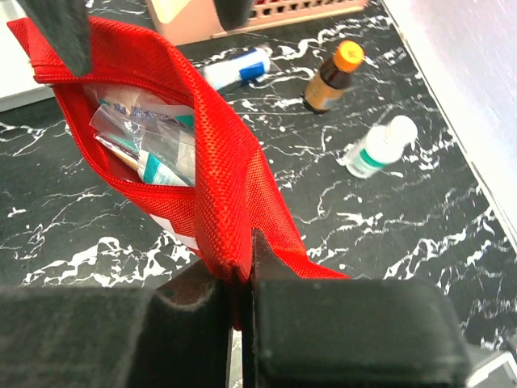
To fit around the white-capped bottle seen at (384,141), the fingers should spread 46 mm.
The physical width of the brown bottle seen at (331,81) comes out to 39 mm.
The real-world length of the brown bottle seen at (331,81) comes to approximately 98 mm.
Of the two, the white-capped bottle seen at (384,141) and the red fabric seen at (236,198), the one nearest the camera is the red fabric.
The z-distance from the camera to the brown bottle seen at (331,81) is 370 mm.
